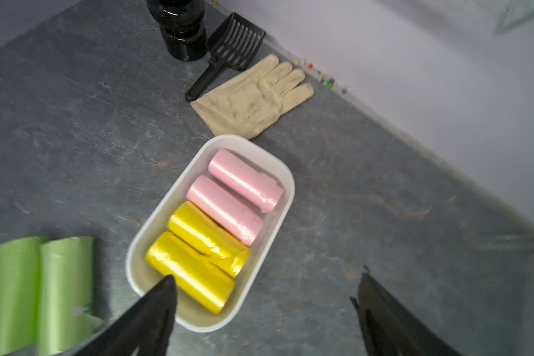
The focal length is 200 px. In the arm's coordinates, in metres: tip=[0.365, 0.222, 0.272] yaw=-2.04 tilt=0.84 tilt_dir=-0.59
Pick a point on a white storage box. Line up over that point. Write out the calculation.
White storage box: pixel (192, 313)
Spot straight below the gripper: (245, 267)
Offset right in the image ≈ -0.069 m
Offset up in the image ≈ -0.052 m
Image right, in the arm's axes = (cos(yaw), sin(yaw)) = (cos(-2.04), sin(-2.04)) = (-0.452, -0.892)
Image up, in the arm's axes = (-sin(yaw), cos(yaw)) = (0.892, -0.452)
Move = offset right × image right + offset up × image up = -0.069 × (-0.452, -0.892) + (-0.052) × (0.892, -0.452) = (-0.015, 0.085) m
New position = tip + move = (0.365, 0.222) + (-0.015, 0.085) = (0.350, 0.307) m
Distance to move = √((-0.015)² + 0.085²) = 0.086 m
Already lined up (within 0.02 m)? 0.086 ≥ 0.02, so no
